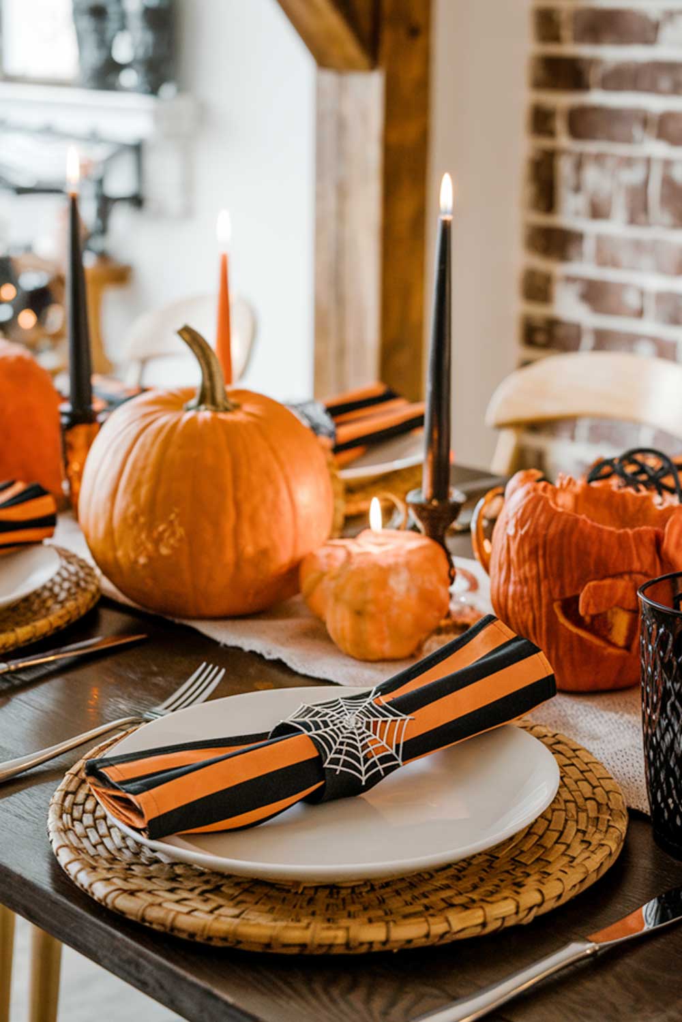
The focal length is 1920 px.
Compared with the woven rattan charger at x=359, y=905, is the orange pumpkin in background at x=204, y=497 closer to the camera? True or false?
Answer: false
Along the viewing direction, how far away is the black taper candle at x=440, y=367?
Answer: Looks like 146.1 cm.
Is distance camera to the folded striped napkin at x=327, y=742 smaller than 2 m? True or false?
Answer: true
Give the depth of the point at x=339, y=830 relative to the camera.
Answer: Around 113.6 cm.
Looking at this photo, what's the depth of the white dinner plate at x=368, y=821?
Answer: 114.6 cm from the camera.
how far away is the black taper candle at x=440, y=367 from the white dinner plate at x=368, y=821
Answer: The distance is about 43.5 cm.
